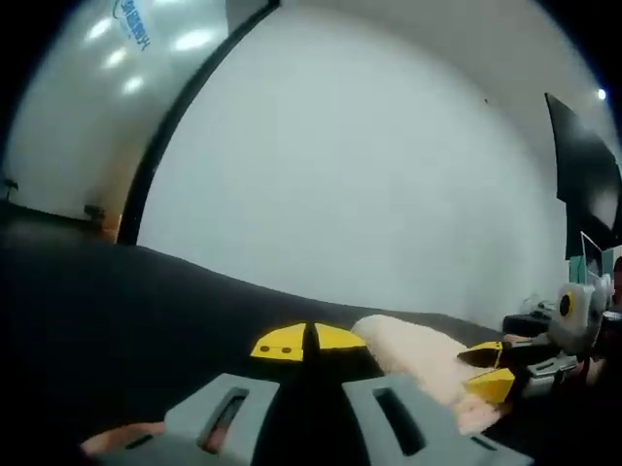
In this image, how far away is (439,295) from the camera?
0.705 metres

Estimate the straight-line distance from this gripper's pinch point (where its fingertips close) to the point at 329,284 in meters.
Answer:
0.521

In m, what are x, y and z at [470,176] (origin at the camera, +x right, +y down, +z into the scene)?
(0.755, -0.285, 0.767)

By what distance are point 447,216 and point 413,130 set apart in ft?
1.274

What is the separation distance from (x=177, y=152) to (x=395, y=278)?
883 millimetres

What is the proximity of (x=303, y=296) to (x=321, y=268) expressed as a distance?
103mm

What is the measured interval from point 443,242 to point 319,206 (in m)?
0.522

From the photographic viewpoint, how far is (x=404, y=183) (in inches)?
27.29

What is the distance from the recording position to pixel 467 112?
81.1 centimetres

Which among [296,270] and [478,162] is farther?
[478,162]

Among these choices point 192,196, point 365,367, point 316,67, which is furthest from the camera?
point 316,67

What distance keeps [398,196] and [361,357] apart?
700 millimetres

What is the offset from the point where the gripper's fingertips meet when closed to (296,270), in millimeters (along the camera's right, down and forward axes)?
(-55, 58, 493)

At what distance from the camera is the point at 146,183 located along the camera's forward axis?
1.730 feet

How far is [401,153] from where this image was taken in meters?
0.699

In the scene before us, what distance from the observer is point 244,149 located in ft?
1.976

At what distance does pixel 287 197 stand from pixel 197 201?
29.1cm

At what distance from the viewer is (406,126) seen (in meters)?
0.714

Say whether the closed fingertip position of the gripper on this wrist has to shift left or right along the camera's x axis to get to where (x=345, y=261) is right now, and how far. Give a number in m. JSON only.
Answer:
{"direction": "right", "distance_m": 0.096}

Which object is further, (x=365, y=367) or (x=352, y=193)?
(x=352, y=193)

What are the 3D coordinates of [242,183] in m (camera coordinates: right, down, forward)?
(-0.228, -0.160, 0.598)

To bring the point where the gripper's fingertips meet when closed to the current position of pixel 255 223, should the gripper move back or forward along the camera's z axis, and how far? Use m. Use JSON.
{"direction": "forward", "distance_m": 0.477}

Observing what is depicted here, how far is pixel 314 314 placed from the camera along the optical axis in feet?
1.444

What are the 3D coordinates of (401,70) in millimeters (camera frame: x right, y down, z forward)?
(446, -853, 745)

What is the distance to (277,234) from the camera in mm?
612

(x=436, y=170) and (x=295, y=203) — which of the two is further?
(x=436, y=170)

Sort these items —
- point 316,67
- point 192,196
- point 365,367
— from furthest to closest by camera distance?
point 316,67, point 192,196, point 365,367
